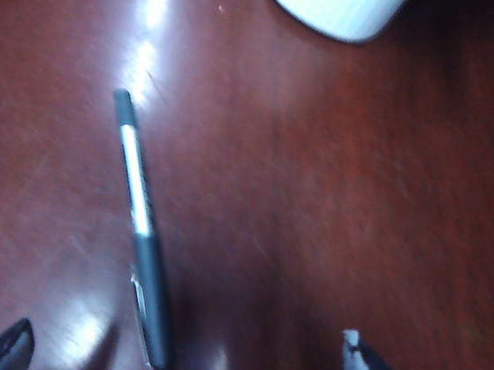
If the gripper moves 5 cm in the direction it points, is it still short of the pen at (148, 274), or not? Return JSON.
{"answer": true}
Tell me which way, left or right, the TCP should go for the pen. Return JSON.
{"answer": "left"}
